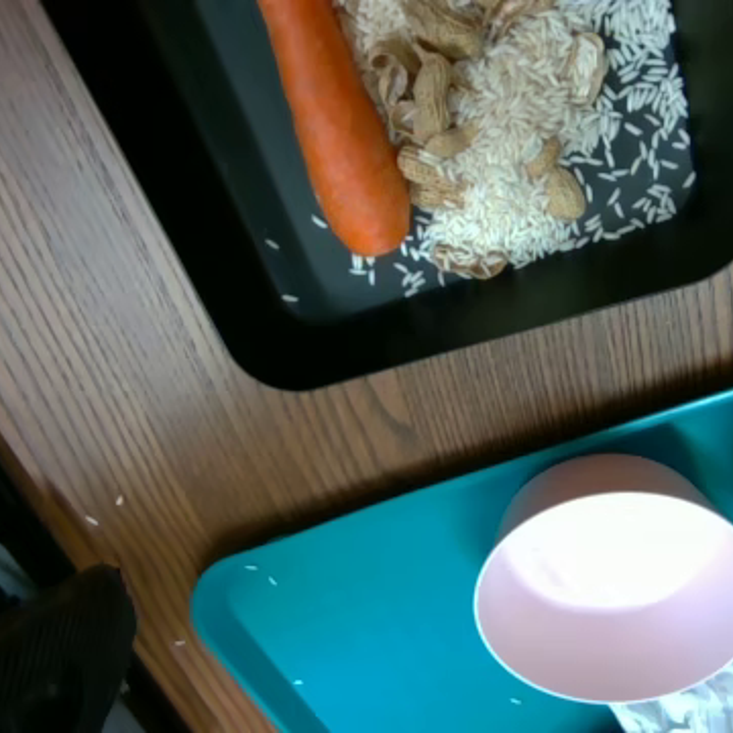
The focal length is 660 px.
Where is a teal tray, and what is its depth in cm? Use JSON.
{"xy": [334, 609], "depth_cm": 34.9}
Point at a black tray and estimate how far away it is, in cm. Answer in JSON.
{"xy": [172, 53], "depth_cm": 22.7}
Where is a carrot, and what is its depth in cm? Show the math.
Position in the image: (349, 151)
Opposite edges: (297, 135), (374, 109)
Size in the image = sqrt((374 - 297)^2 + (135 - 109)^2) = 81 px
Actual size ≈ 2.7 cm
Depth = focal length * actual size / size in the image = 660 * 2.7 / 81 = 22.0 cm
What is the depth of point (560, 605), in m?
0.326
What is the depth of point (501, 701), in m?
0.377
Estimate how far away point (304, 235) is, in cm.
25.5
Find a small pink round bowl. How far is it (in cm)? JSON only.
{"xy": [619, 581], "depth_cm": 32.3}
